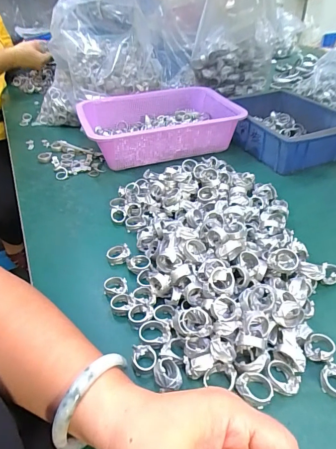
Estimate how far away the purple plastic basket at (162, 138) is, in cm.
68.2
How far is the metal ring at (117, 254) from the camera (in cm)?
42.4
